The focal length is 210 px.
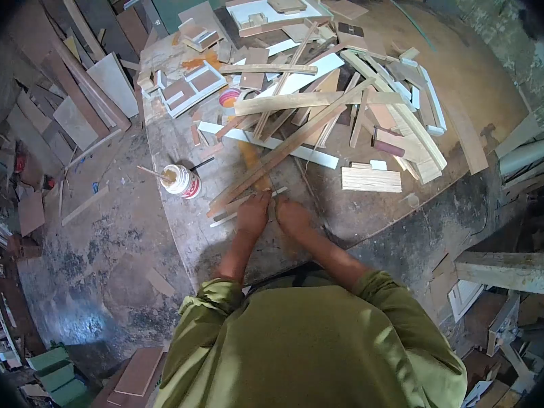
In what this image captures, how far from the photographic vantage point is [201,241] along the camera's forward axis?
0.595 meters

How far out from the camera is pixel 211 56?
2.241 ft

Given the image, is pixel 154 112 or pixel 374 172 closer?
pixel 374 172

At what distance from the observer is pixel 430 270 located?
1.368 m

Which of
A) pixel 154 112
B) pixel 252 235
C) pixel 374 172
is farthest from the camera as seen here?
pixel 154 112

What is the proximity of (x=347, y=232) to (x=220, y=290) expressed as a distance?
352 millimetres

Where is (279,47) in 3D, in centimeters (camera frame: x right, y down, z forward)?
(2.7, -56.9, 60.3)

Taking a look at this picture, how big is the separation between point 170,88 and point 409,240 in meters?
1.833

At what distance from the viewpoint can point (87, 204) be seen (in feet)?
5.188

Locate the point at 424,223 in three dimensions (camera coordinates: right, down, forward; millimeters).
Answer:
(1284, 170, 1405)

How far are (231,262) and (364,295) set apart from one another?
27.7 centimetres

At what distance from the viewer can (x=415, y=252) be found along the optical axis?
1.393 m

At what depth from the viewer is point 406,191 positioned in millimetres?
535

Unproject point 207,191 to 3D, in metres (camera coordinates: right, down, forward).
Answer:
(-0.195, -0.038, 0.612)

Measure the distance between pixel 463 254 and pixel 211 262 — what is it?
2112mm

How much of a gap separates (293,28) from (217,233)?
83.5 centimetres

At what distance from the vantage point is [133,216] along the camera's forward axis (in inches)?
60.68

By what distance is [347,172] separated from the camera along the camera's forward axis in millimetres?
536

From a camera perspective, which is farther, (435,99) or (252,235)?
(435,99)

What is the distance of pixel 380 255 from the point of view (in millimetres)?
1401

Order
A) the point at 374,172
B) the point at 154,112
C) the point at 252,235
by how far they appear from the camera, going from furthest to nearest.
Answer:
the point at 154,112, the point at 374,172, the point at 252,235

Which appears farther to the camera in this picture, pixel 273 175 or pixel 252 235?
pixel 273 175

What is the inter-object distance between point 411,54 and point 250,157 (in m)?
0.863
